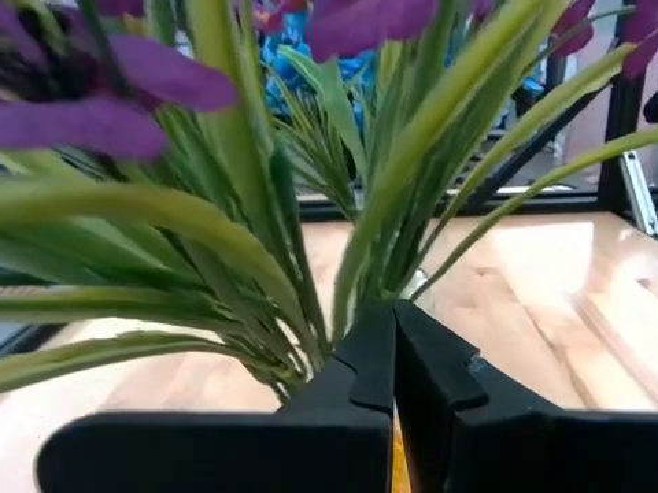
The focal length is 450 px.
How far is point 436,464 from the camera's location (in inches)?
2.68

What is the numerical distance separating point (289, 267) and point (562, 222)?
633mm

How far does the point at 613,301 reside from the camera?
1.398 ft

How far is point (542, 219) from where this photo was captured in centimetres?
64.6

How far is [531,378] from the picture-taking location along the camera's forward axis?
33.8 cm

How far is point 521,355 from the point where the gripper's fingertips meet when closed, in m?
0.304

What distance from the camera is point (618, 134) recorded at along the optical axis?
2.172 feet

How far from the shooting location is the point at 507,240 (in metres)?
0.583

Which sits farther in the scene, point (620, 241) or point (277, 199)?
point (620, 241)

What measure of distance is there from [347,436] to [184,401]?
13.75 inches

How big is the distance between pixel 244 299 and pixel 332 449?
69 mm

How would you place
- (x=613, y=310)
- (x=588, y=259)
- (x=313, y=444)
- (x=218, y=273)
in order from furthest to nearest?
(x=588, y=259) → (x=613, y=310) → (x=218, y=273) → (x=313, y=444)

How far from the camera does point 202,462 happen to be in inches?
1.39

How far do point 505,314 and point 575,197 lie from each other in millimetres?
383

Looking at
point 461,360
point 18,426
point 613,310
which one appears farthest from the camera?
point 613,310

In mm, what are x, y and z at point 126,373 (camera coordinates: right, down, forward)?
(-173, 109, 385)

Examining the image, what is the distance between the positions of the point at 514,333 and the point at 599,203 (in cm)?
42.0

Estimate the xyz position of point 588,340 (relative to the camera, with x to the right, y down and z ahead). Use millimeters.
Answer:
(228, 82, 375)

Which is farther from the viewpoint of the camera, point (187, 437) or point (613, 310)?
point (613, 310)

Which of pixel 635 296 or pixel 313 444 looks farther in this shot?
pixel 635 296

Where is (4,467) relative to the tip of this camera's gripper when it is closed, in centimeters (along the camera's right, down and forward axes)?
(-23.1, 12.7, 19.3)

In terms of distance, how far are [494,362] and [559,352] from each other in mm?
59

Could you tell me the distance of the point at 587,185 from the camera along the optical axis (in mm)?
725

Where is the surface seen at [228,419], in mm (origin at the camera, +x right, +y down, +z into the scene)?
(-8, 14, 36)

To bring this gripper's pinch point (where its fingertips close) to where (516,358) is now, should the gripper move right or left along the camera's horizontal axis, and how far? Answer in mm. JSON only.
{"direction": "right", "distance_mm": 141}

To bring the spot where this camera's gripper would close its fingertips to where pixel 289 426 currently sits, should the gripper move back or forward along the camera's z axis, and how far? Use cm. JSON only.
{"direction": "back", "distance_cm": 7.4}

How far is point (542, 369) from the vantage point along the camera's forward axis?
347mm
